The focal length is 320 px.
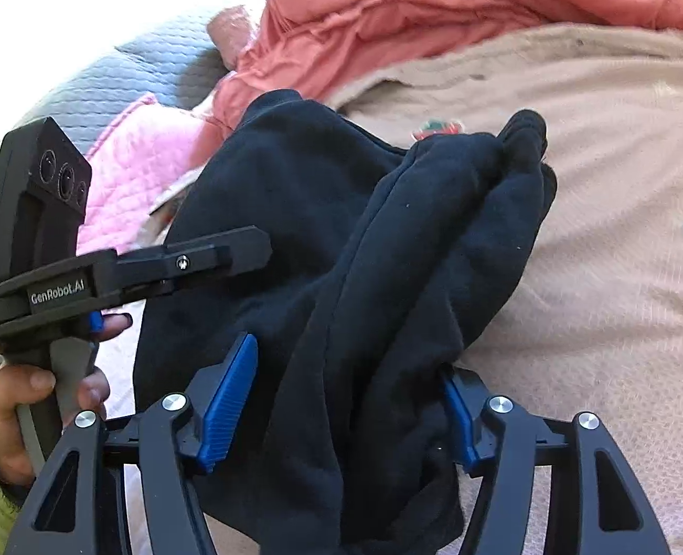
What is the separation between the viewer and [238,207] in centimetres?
14.7

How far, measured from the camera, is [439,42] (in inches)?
14.95

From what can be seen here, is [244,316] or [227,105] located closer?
[244,316]

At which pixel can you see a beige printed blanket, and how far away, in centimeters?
(603, 239), 15.6 centimeters

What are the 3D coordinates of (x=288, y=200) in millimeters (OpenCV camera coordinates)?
(-25, -37, 148)

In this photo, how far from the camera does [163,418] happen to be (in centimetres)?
6.6

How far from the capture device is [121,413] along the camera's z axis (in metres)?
0.333

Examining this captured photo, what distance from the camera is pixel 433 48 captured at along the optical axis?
15.24 inches

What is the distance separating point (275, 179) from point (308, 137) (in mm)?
30

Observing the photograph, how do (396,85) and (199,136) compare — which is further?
(199,136)

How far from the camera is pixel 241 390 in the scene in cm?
9.5

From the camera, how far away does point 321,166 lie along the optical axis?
155 millimetres

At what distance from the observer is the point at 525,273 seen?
0.598 feet

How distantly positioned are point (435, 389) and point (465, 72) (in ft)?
1.333

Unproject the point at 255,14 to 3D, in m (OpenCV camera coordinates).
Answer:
(-0.306, -0.927, 0.827)

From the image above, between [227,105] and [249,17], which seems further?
[249,17]

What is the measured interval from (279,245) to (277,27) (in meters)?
0.640

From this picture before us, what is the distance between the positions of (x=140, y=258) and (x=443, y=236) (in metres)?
0.106
